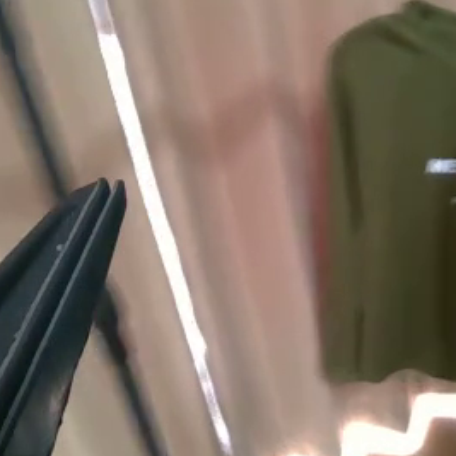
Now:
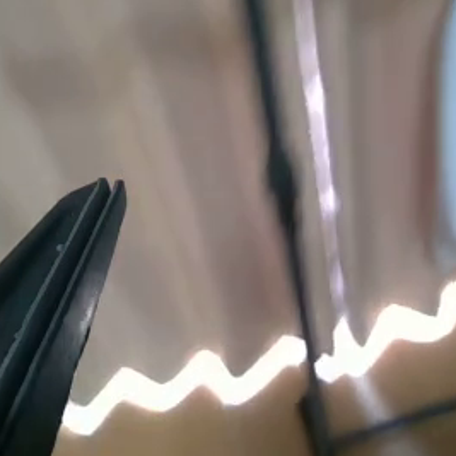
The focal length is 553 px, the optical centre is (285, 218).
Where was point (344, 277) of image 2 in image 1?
[227, 427]
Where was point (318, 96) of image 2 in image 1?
[168, 237]
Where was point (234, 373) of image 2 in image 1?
out of view
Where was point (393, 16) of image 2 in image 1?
[229, 157]
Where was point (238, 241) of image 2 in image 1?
[104, 398]
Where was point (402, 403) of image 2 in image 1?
out of view
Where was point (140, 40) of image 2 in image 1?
out of view
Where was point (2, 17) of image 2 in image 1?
out of view
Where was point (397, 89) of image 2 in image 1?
[245, 224]
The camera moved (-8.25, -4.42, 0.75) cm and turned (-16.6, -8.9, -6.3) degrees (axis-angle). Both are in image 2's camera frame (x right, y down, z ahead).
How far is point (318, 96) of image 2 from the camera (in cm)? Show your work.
Match in image 1: (168, 237)
Lens distortion: small
With the camera's turn undone = (168, 237) rotated by (16.6, 8.9, 6.3) degrees = (261, 66)
Disparity in x = 261 - 318 = -57 px
Pixels from centre = 261 - 285 = -24 px
Depth = (focal length · move right - pixels from centre · move ahead) / disparity = (553 · (-8.25) - (-24) · 0.75) / (-57) = (-4562.25 - (-18)) / (-57) = -4544.25 / (-57) = 79.7 cm
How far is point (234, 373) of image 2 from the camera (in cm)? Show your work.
Match in image 1: out of view, so can't triangulate
Estimated depth ≈ 122.6 cm
